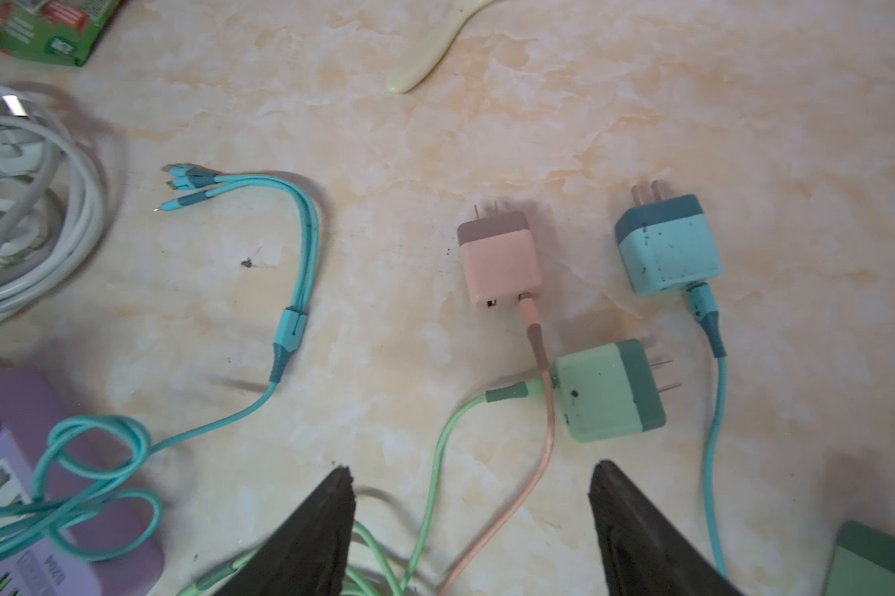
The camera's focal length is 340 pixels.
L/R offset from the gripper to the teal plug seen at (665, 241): Right 106 millimeters
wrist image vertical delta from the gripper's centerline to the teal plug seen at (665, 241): Up 27 millimeters
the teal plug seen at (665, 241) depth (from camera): 182 millimeters
